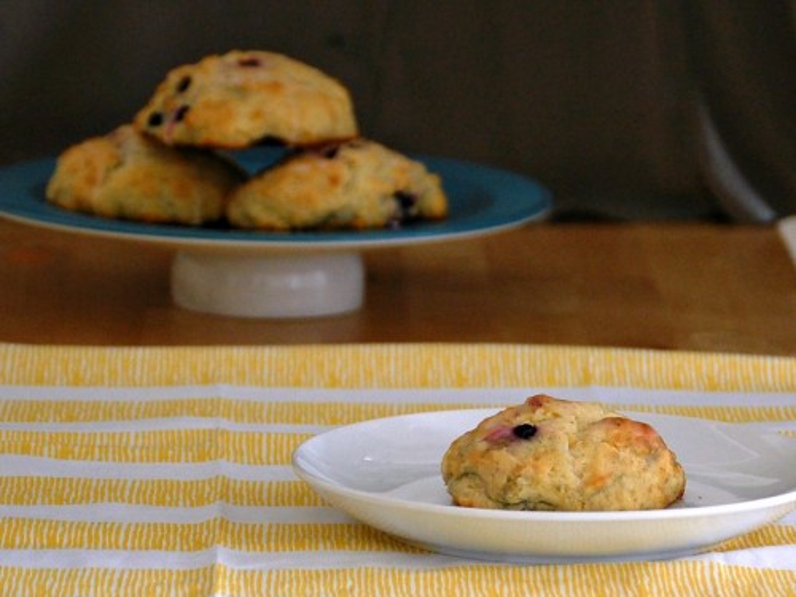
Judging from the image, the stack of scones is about 174 millimetres long.
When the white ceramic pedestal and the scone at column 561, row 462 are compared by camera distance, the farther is the white ceramic pedestal.
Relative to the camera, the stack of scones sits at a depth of 1174 millimetres.
